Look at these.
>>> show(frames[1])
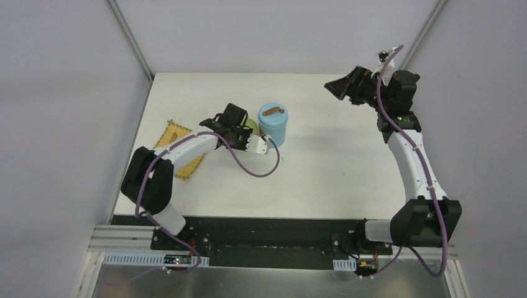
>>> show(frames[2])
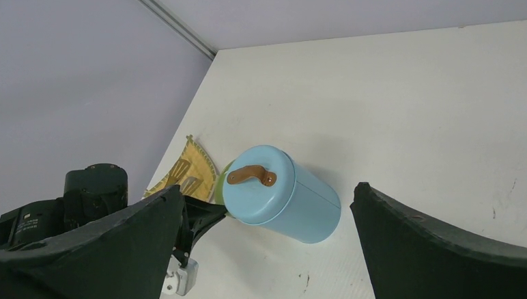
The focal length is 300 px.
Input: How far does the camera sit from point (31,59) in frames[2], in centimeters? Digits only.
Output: 69.4
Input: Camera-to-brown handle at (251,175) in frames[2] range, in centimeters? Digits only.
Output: 36.8
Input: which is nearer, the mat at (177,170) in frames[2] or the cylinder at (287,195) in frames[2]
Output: cylinder
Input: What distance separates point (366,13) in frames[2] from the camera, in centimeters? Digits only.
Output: 54.1
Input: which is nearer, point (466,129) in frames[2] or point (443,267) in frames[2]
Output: point (443,267) in frames[2]
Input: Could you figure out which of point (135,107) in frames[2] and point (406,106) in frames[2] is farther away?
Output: point (135,107) in frames[2]
